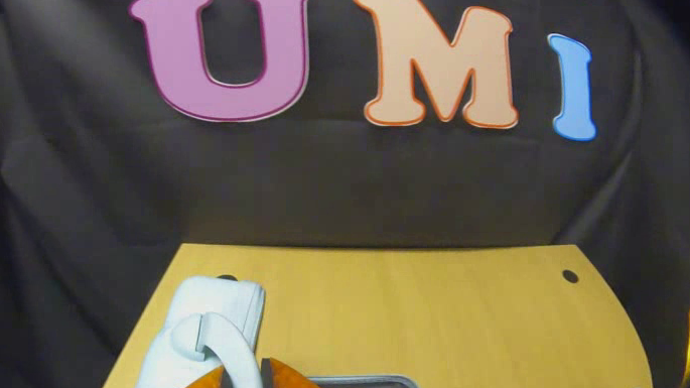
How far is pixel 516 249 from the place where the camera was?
0.77 metres

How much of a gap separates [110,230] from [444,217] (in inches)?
30.98

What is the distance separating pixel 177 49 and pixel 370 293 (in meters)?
0.60

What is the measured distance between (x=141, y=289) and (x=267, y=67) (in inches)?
28.12

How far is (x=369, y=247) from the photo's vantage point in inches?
29.26

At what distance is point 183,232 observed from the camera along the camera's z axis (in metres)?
0.66

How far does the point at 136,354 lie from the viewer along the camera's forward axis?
0.38 meters

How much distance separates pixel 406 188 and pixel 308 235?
0.794ft

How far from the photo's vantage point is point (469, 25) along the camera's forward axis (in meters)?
0.50

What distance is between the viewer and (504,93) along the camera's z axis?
573mm

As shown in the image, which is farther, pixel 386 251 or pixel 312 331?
pixel 386 251

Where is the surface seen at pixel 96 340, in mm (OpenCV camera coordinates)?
(-706, 487, 641)

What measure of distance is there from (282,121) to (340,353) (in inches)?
17.68

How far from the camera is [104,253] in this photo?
2.008 feet

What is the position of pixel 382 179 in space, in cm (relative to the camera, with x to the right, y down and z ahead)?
(7.6, -3.3, 64.4)

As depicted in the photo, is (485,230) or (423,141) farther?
(485,230)

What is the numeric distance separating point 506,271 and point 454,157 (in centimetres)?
32.4

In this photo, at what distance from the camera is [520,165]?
67.1cm

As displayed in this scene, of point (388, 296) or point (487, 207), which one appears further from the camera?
point (487, 207)

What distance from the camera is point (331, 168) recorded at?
0.62 metres

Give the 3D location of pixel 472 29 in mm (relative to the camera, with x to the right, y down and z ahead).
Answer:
(266, -348, 502)
